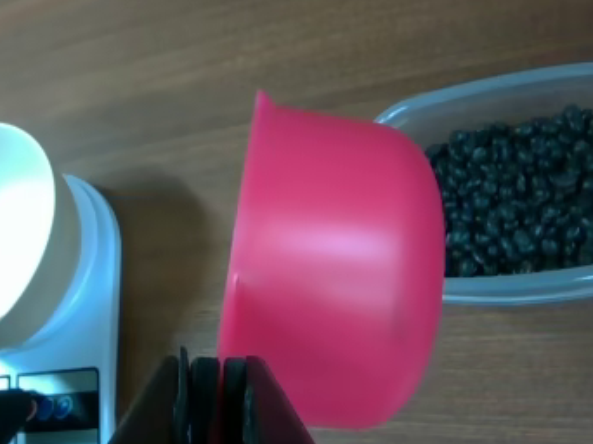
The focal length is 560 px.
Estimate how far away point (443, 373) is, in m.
0.322
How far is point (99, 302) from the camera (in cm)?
39.6
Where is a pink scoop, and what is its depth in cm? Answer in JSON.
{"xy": [333, 290], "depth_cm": 11.0}
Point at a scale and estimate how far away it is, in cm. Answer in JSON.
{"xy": [59, 368], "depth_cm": 38.5}
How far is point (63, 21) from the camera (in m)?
0.581
